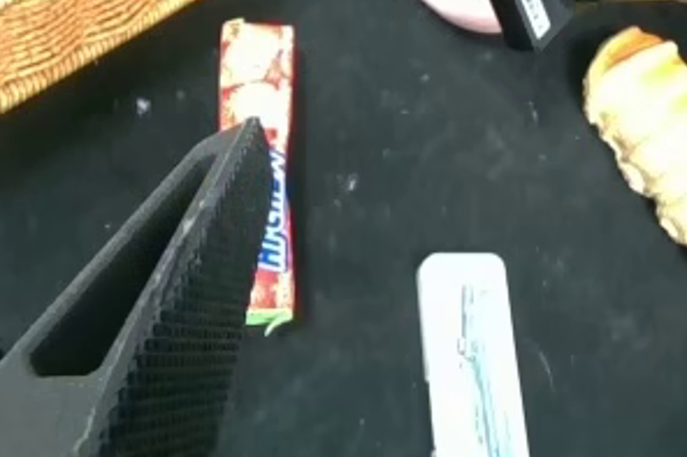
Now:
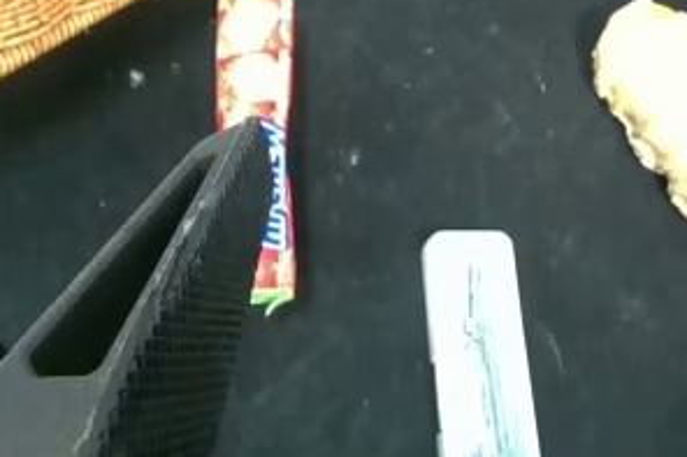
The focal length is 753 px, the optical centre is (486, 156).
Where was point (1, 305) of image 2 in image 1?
[10, 325]
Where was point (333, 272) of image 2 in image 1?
[330, 294]
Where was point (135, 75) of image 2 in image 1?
[142, 103]
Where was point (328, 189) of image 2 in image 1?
[326, 213]
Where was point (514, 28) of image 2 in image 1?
[507, 57]
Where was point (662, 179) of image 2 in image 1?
[651, 202]
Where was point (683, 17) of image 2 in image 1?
[671, 46]
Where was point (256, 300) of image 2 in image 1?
[254, 320]
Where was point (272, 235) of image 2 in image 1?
[271, 257]
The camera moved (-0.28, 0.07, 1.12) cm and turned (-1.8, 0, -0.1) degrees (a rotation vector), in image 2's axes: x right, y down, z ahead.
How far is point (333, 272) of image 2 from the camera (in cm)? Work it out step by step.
Match in image 1: (330, 294)
Lens distortion: small
Without the rotation = (330, 294) rotated by (1.8, 0, 0.1) degrees = (331, 269)
Disparity in y = 269 - 272 = -3 px, too small to triangulate
Depth ≈ 28.7 cm
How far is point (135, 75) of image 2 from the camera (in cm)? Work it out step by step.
Match in image 1: (142, 103)
Lens distortion: small
Without the rotation = (142, 103) rotated by (1.8, 0, 0.1) degrees = (141, 79)
Disparity in x = 141 - 135 = 6 px, too small to triangulate
Depth ≈ 29.4 cm
